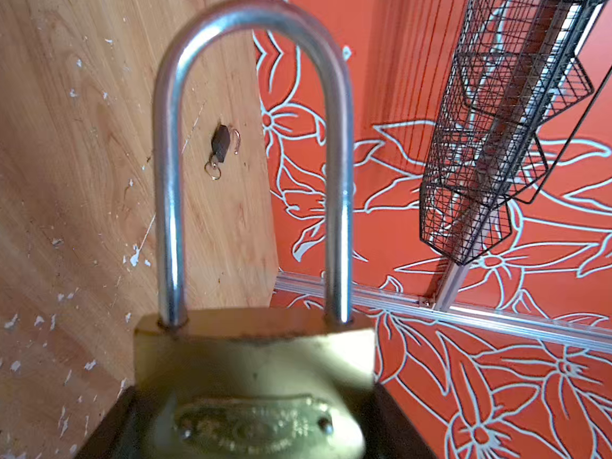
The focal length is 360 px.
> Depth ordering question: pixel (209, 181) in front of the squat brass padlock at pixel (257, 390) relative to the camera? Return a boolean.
false
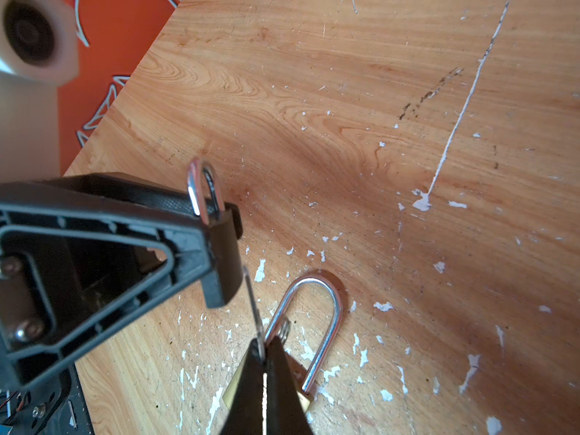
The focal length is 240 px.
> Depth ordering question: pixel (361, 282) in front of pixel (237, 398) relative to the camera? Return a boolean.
false
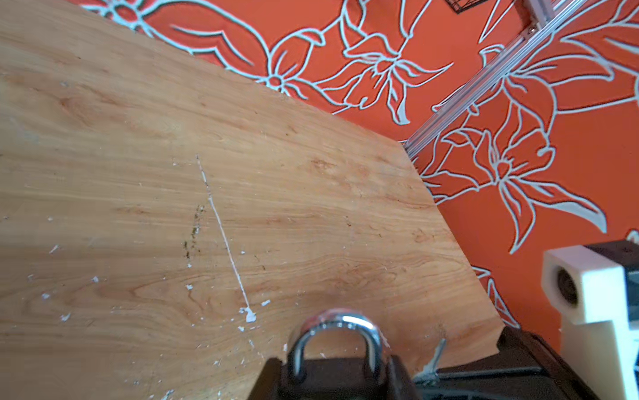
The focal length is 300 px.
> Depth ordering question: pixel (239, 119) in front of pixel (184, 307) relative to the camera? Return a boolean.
false
